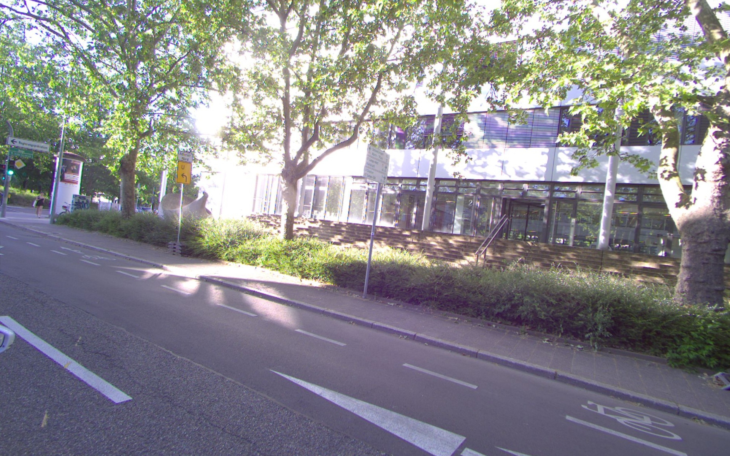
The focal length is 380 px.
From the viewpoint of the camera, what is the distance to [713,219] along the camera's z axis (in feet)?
21.6

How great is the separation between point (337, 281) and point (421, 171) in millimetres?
14389

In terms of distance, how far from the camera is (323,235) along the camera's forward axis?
1934cm

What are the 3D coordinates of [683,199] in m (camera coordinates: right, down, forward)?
(6.06, -0.72, 7.17)

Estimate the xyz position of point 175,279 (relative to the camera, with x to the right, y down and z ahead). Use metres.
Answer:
(-4.68, 0.98, 9.18)

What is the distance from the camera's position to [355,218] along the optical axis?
26.4 meters

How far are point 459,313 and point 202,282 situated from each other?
625 cm

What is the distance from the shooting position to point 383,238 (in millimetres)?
18222

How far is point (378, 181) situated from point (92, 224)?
15507mm

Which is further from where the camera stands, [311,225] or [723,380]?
[311,225]

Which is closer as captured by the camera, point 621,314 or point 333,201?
point 621,314

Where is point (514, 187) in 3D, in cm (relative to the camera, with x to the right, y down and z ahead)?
(974, -323, 2468)

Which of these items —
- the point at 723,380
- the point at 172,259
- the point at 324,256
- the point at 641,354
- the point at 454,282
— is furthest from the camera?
the point at 172,259

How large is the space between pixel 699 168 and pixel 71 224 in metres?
23.9

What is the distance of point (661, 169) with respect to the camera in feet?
25.5

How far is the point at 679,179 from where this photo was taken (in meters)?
7.43

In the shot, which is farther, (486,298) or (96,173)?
(96,173)

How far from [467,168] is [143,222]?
53.5ft

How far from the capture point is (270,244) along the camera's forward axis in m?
11.8

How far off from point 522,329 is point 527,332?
11 centimetres

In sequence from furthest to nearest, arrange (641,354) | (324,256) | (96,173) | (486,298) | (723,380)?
1. (96,173)
2. (324,256)
3. (486,298)
4. (641,354)
5. (723,380)

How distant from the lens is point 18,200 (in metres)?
37.4

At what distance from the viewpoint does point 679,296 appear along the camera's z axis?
22.8ft
